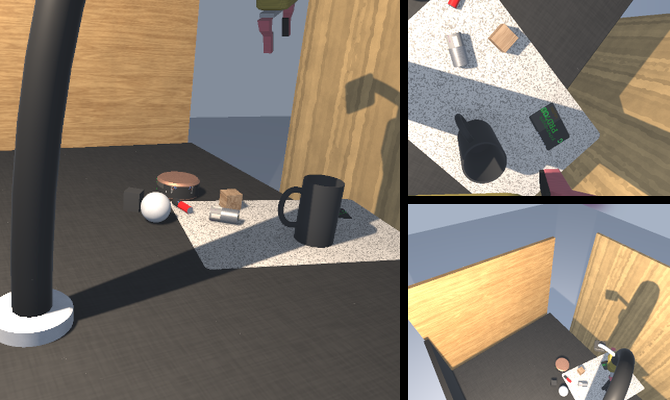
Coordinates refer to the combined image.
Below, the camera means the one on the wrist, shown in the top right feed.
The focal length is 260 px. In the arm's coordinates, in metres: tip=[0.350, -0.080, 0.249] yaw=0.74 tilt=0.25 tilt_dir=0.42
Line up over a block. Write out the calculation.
Block: at (503, 38)
Spot straight below the gripper: (451, 84)
Offset right in the image ≈ 0.085 m
Offset up in the image ≈ 0.073 m
Image right, in the arm's axes = (cos(yaw), sin(yaw)) = (cos(0.74), sin(0.74)) = (0.738, 0.674)
Image up, in the arm's axes = (-sin(yaw), cos(yaw)) = (-0.674, 0.738)
Move = offset right * image right + offset up * image up = 0.085 * (0.738, 0.674) + 0.073 * (-0.674, 0.738) = (0.014, 0.111) m
Goal = tip + move = (0.350, -0.080) + (0.014, 0.111) = (0.364, 0.031) m
Distance to move = sqrt(0.014^2 + 0.111^2) = 0.112 m
Lined up already (within 0.02 m)? 0.112 >= 0.02, so no
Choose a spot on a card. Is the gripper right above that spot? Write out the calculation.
Card: at (549, 126)
Spot straight below the gripper: (451, 84)
Offset right in the image ≈ 0.179 m
Offset up in the image ≈ -0.096 m
Image right, in the arm's axes = (cos(yaw), sin(yaw)) = (cos(0.74), sin(0.74)) = (0.738, 0.674)
Image up, in the arm's axes = (-sin(yaw), cos(yaw)) = (-0.674, 0.738)
Move = offset right * image right + offset up * image up = 0.179 * (0.738, 0.674) + (-0.096) * (-0.674, 0.738) = (0.197, 0.050) m
Goal = tip + move = (0.350, -0.080) + (0.197, 0.050) = (0.547, -0.030) m
Distance to move = sqrt(0.197^2 + 0.050^2) = 0.203 m
Lined up (within 0.02 m)? 0.203 >= 0.02, so no
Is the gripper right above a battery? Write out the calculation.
Battery: at (457, 49)
Spot straight below the gripper: (451, 84)
Offset right in the image ≈ 0.014 m
Offset up in the image ≈ 0.058 m
Image right, in the arm's axes = (cos(yaw), sin(yaw)) = (cos(0.74), sin(0.74)) = (0.738, 0.674)
Image up, in the arm's axes = (-sin(yaw), cos(yaw)) = (-0.674, 0.738)
Move = offset right * image right + offset up * image up = 0.014 * (0.738, 0.674) + 0.058 * (-0.674, 0.738) = (-0.029, 0.052) m
Goal = tip + move = (0.350, -0.080) + (-0.029, 0.052) = (0.321, -0.028) m
Distance to move = sqrt((-0.029)^2 + 0.052^2) = 0.060 m
Lined up (within 0.02 m)? 0.060 >= 0.02, so no
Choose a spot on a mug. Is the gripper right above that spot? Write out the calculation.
Mug: at (482, 156)
Spot straight below the gripper: (451, 84)
Offset right in the image ≈ 0.043 m
Offset up in the image ≈ -0.129 m
Image right, in the arm's axes = (cos(yaw), sin(yaw)) = (cos(0.74), sin(0.74)) = (0.738, 0.674)
Image up, in the arm's axes = (-sin(yaw), cos(yaw)) = (-0.674, 0.738)
Move = offset right * image right + offset up * image up = 0.043 * (0.738, 0.674) + (-0.129) * (-0.674, 0.738) = (0.119, -0.066) m
Goal = tip + move = (0.350, -0.080) + (0.119, -0.066) = (0.469, -0.146) m
Distance to move = sqrt(0.119^2 + (-0.066)^2) = 0.136 m
Lined up (within 0.02 m)? 0.136 >= 0.02, so no
